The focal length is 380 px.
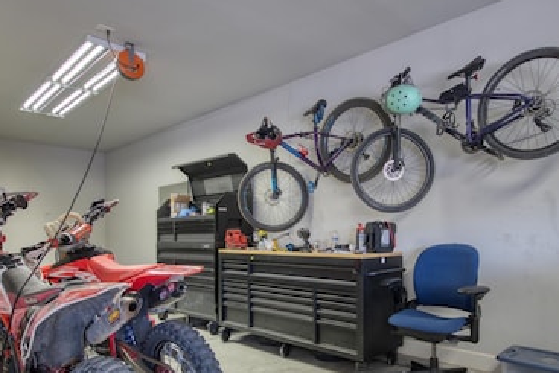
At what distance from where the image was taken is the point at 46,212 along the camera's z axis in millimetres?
6834

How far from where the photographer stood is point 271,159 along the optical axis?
4.06 metres

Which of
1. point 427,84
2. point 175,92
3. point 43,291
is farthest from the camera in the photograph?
point 175,92

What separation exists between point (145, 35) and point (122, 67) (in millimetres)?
427

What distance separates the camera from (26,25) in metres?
3.16

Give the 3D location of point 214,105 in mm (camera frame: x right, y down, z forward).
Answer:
(-832, -997, 5094)

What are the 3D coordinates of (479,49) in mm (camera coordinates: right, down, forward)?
(1509, -1005, 2976)

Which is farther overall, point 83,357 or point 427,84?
point 427,84

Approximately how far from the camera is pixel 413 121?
323 cm

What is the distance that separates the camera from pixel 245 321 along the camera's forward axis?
11.8ft

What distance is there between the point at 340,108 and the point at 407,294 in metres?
1.78

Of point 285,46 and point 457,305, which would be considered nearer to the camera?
point 457,305

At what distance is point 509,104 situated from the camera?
2.71m

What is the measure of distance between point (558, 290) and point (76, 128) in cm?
632

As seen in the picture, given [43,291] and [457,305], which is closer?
[43,291]

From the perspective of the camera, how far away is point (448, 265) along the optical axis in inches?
105

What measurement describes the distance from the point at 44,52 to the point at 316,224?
2.91 m

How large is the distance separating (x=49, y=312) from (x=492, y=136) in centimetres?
279

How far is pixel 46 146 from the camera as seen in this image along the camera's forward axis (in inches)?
276

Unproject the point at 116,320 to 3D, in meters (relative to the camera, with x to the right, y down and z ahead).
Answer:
(-0.72, 0.60, 1.62)

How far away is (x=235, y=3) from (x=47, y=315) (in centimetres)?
238

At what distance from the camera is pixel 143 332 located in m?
2.00

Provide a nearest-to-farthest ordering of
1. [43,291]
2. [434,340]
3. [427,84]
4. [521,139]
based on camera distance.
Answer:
[43,291] → [434,340] → [521,139] → [427,84]
